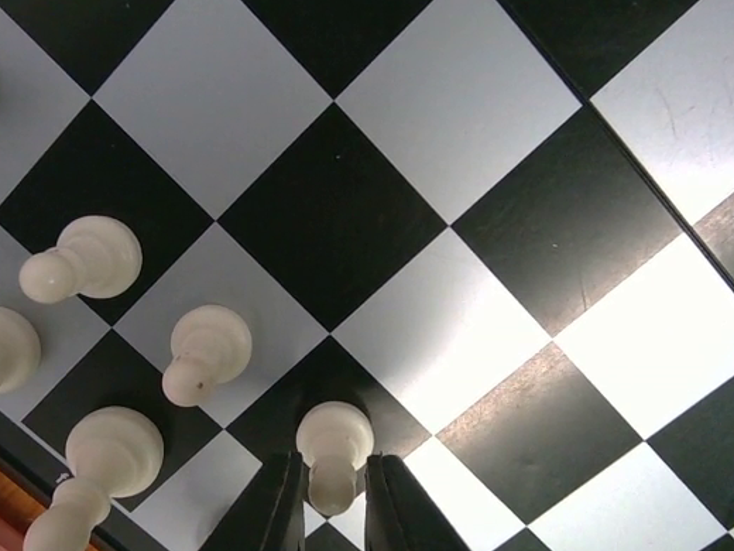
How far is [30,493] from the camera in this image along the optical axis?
11.9 centimetres

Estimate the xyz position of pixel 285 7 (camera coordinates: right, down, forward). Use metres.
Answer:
(-0.014, -0.047, 0.096)

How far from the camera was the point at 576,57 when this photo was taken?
9.9 cm

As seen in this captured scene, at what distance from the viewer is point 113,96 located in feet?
0.324

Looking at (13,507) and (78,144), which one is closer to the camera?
(78,144)

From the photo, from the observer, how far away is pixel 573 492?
121 millimetres

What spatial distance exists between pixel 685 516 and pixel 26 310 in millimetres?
148

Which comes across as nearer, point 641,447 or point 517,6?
point 517,6

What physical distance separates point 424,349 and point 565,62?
0.058m

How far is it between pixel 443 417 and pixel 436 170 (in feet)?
0.166

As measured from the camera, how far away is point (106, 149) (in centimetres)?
10.1

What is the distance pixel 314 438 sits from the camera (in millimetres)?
107

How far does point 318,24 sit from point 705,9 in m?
0.066

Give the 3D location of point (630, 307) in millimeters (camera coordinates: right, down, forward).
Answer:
(51, 6, 111)

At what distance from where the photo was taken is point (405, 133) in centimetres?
10.2

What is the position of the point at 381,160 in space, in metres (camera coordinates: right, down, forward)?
(0.003, -0.021, 0.103)

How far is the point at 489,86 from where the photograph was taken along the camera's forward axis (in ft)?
0.329

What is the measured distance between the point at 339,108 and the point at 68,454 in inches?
3.42

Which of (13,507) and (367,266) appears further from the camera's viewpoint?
(13,507)

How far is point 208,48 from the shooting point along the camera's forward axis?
9.7 centimetres

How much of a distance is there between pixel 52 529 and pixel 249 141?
0.243 feet
